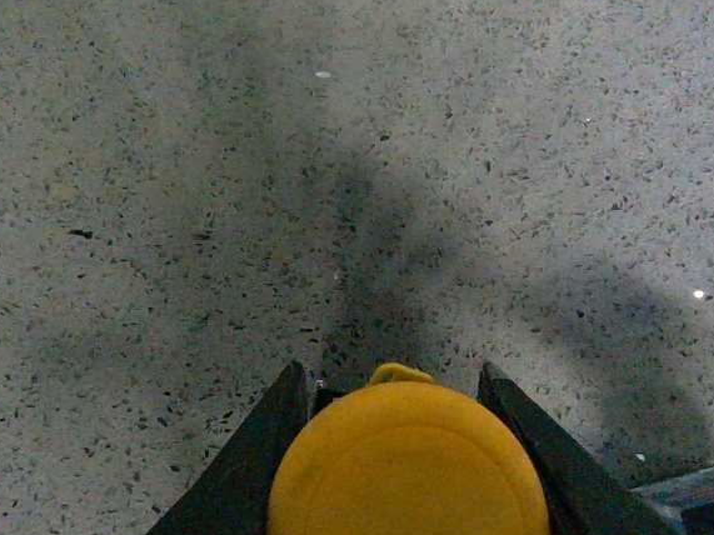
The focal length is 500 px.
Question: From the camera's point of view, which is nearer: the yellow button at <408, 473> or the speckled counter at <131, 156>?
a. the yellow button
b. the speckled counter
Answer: a.

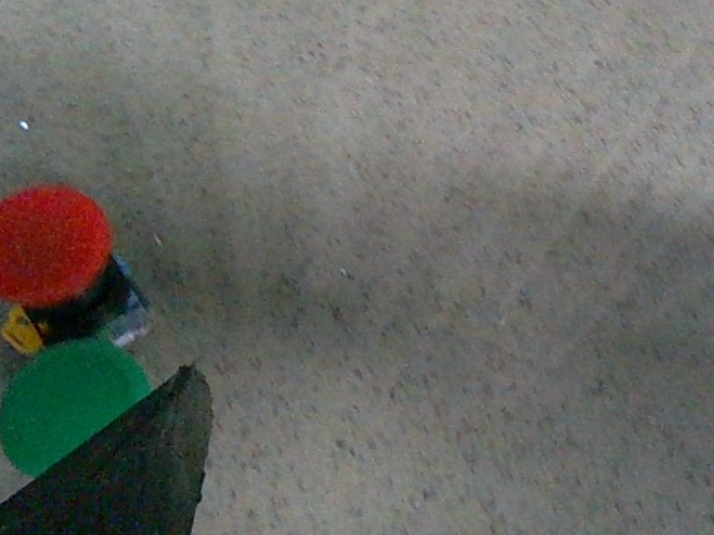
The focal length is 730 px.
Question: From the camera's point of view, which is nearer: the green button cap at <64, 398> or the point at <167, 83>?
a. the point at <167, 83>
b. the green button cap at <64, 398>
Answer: b.

